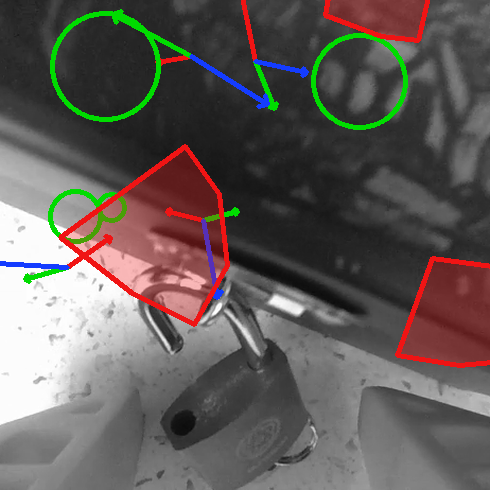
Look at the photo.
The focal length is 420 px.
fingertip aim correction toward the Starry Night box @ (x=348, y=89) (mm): 7 right / 69 up
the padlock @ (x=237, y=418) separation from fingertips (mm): 26
